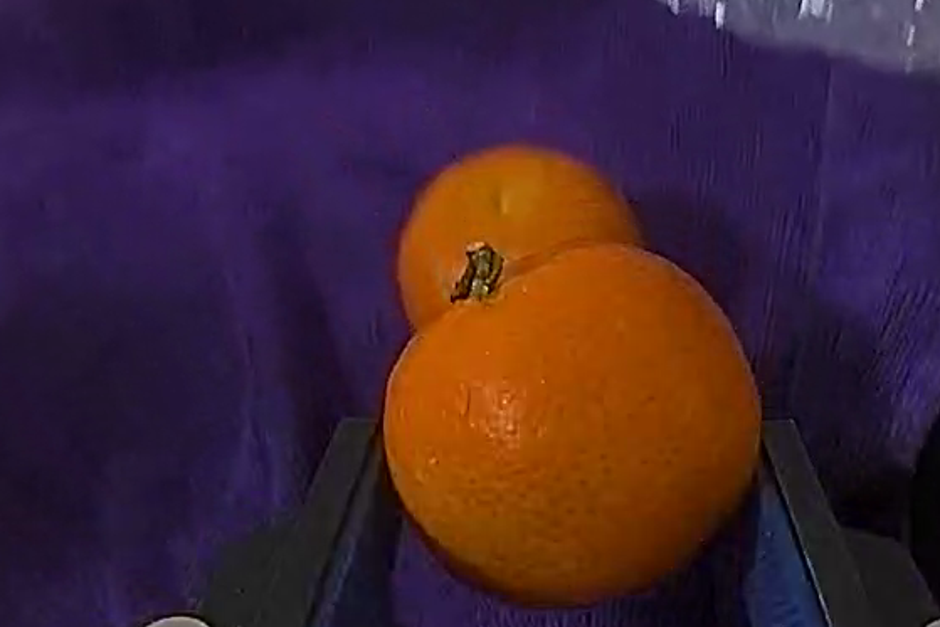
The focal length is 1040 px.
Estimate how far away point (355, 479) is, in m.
0.101
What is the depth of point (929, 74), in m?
0.158
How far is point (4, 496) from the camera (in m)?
0.172
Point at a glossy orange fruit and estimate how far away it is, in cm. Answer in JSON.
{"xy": [579, 416], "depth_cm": 9.7}
